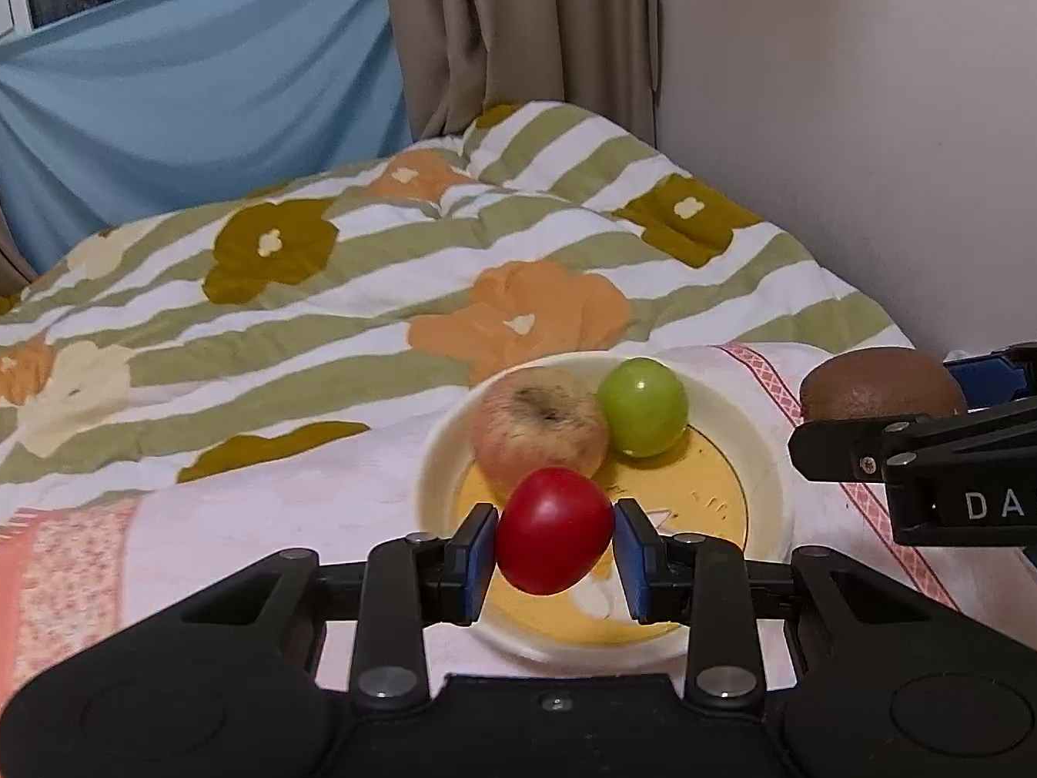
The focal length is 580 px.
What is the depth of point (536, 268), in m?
0.789
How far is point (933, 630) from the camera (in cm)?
6.3
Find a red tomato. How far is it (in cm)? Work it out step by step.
Location: (556, 524)
Edges: (524, 590), (581, 476)
Span in the image = √((581 − 524)² + (590 − 476)²) = 127 px
Real span ≈ 3.3 cm
Depth = focal length × real span / span in the image = 580 × 3.3 / 127 = 15.1 cm
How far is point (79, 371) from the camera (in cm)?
68.0
